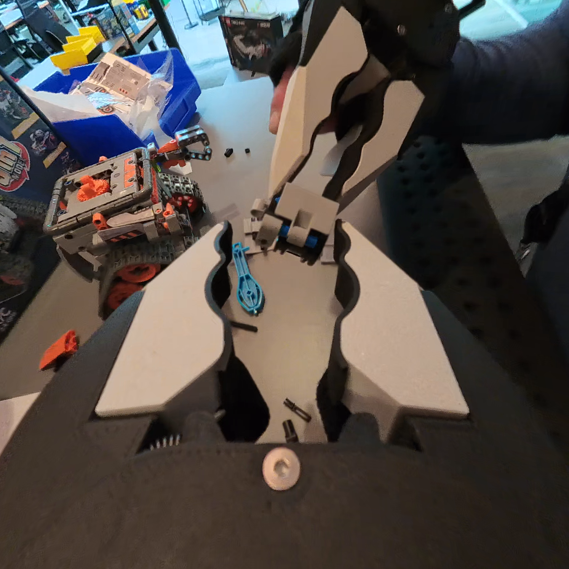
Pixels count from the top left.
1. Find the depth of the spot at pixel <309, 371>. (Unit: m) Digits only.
0.263
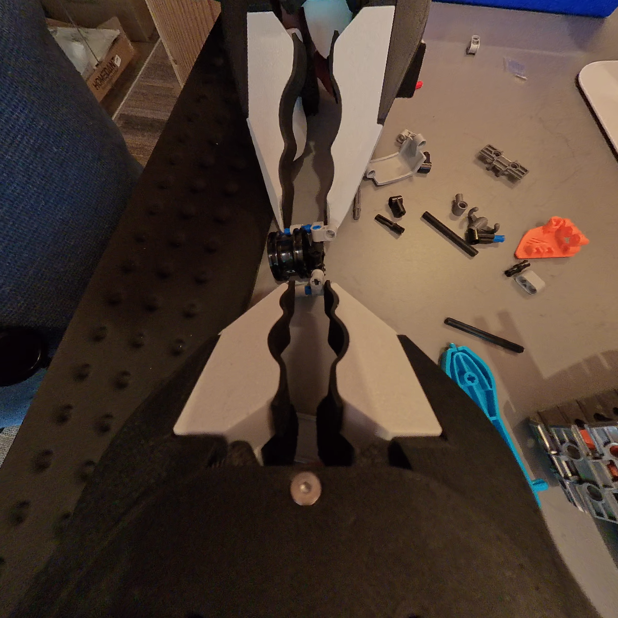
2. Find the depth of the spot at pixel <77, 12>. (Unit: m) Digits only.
1.760
